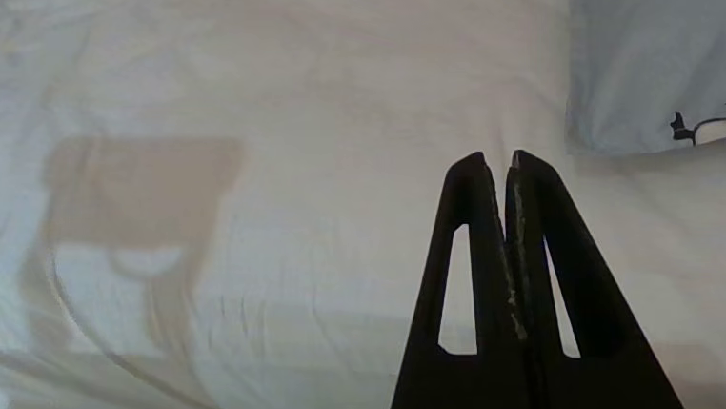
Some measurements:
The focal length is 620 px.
Let me know the depth of the spot at (655,319). Maybe 36.0 cm.
Report the depth value at the spot at (267,262). I'd say 42.0 cm.
Range to the spot at (325,45)? Roughly 53.8 cm.
